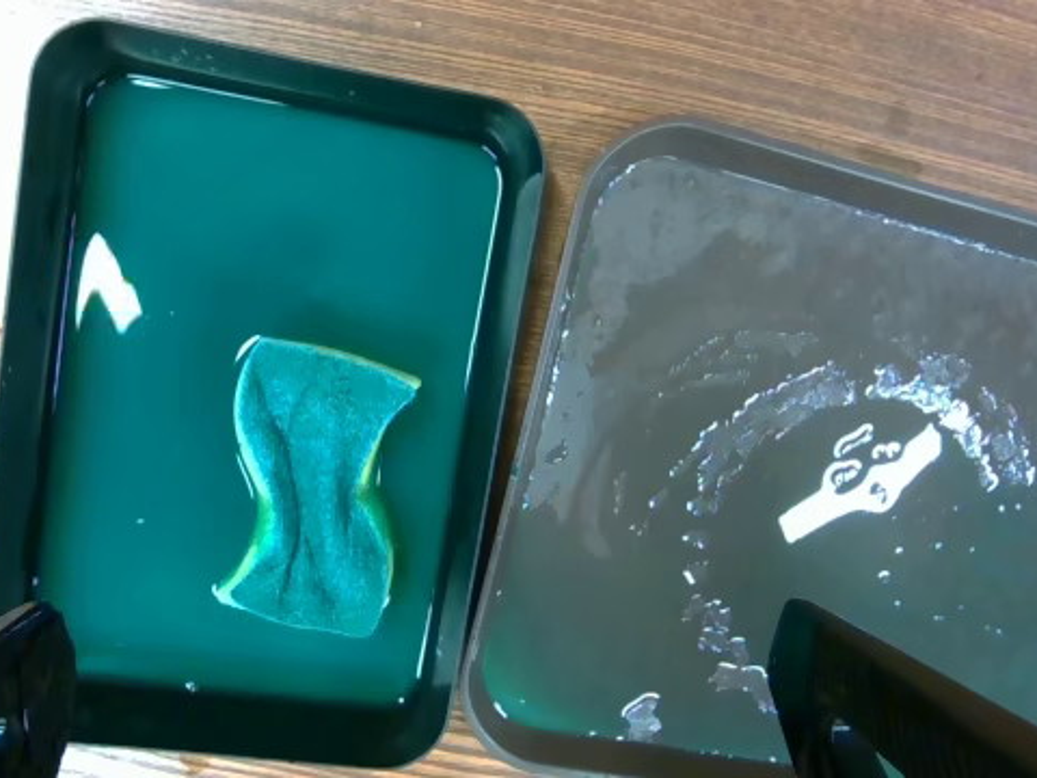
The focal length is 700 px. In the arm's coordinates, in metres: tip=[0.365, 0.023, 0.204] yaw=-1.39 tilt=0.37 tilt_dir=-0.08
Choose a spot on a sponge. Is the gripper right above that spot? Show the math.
Sponge: at (322, 398)
Spot straight below the gripper: (372, 432)
Error right in the image ≈ -0.019 m
Error up in the image ≈ 0.014 m
Image right, in the arm's axes = (cos(yaw), sin(yaw)) = (cos(-1.39), sin(-1.39)) = (0.180, -0.984)
Image up, in the arm's axes = (-sin(yaw), cos(yaw)) = (0.984, 0.180)
Move = error right × image right + error up × image up = -0.019 × (0.180, -0.984) + 0.014 × (0.984, 0.180) = (0.010, 0.021) m
Goal = tip + move = (0.365, 0.023) + (0.010, 0.021) = (0.375, 0.044) m
Length of the move = √(0.010² + 0.021²) = 0.023 m
Lined up (within 0.02 m)? 0.023 ≥ 0.02, so no
